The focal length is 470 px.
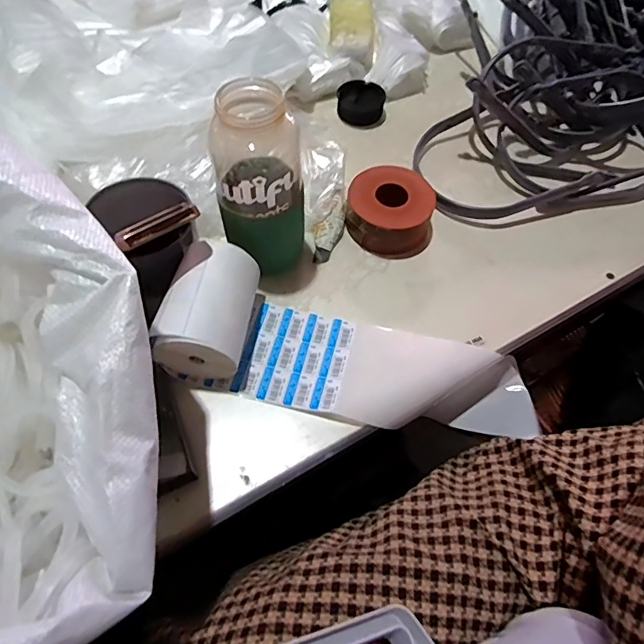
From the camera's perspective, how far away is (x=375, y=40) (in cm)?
69.2

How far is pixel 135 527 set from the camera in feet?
0.864

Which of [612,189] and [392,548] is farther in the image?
[612,189]

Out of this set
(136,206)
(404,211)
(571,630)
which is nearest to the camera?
(571,630)

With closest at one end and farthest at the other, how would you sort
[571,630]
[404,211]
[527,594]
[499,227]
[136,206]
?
1. [571,630]
2. [527,594]
3. [136,206]
4. [404,211]
5. [499,227]

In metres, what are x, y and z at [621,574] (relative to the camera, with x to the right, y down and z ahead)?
(0.162, 0.136, 0.253)

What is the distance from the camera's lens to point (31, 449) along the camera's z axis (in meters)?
0.341

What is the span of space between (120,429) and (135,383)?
0.029m

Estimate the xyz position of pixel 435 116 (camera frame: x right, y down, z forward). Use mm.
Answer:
(164, -297, 675)

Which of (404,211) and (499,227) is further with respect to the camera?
(499,227)

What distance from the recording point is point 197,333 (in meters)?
0.402

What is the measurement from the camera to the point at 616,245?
0.578 metres

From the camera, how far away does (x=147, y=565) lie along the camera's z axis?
0.872ft

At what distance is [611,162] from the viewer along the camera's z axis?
2.134 feet

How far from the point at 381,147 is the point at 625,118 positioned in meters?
0.310

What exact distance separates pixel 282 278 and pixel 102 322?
25.4 cm

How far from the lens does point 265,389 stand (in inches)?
18.09

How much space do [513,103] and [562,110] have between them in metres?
0.063

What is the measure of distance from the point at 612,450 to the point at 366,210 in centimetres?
32.8

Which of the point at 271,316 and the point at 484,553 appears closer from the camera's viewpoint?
the point at 484,553

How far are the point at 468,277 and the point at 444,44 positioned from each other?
44.4 centimetres

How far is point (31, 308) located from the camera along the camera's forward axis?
0.331 meters

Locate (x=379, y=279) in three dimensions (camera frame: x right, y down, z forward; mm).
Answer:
(66, -49, 535)
